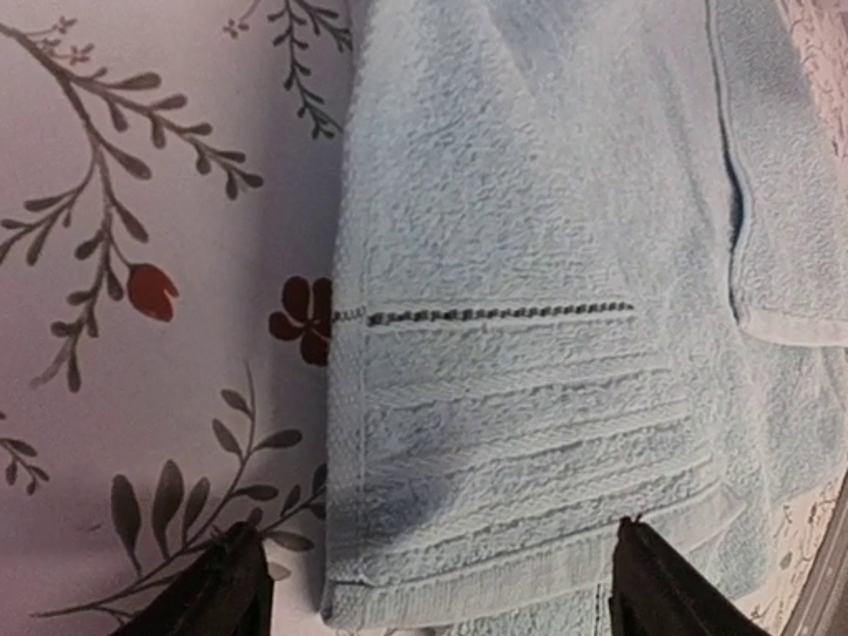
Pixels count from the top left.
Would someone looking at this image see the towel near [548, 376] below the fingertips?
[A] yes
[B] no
B

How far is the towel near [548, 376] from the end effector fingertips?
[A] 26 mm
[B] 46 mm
B

